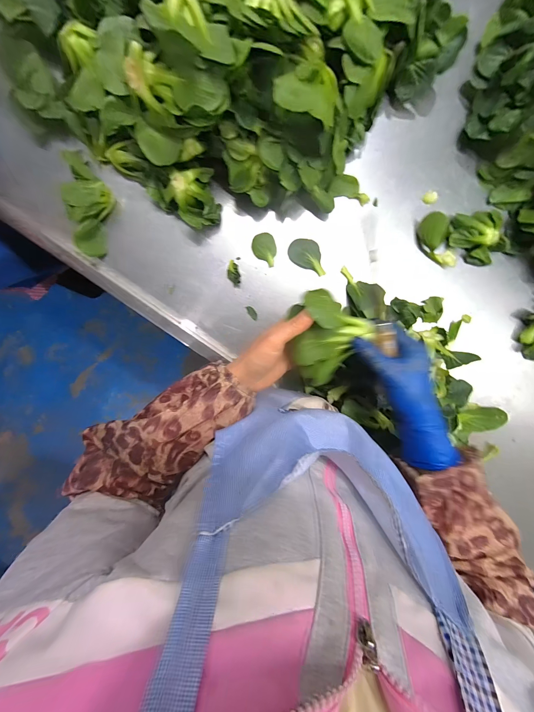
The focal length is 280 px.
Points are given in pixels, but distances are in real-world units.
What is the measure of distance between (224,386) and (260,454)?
86mm

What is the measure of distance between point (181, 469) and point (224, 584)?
171mm

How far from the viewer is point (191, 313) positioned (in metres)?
0.434

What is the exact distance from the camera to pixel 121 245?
1.395 ft

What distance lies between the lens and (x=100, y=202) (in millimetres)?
382

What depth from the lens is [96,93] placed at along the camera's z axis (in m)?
0.335

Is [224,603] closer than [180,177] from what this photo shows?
Yes

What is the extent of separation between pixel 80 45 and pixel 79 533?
50.1 centimetres

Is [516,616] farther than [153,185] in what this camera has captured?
No

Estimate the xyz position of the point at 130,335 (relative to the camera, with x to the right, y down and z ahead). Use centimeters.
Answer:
(-65.0, -10.0, 131.3)

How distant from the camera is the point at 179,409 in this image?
28.9 cm

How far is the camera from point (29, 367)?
1274mm

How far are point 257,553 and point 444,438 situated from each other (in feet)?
0.791

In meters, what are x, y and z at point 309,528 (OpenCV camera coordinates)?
(0.029, 0.119, 0.190)

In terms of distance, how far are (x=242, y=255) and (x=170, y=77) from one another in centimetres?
20.2

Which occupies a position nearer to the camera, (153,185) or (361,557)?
(361,557)

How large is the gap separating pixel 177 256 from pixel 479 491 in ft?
1.568

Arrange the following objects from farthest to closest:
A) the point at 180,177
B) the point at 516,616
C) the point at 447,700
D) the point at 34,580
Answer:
1. the point at 180,177
2. the point at 516,616
3. the point at 34,580
4. the point at 447,700

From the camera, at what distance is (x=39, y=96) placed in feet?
1.185

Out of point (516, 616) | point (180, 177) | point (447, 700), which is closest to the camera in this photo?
point (447, 700)

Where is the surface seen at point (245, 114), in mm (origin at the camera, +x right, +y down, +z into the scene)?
(-24, -275, 313)

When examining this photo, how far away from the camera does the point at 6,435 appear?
1.300 meters

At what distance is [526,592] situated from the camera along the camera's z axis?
0.856 feet
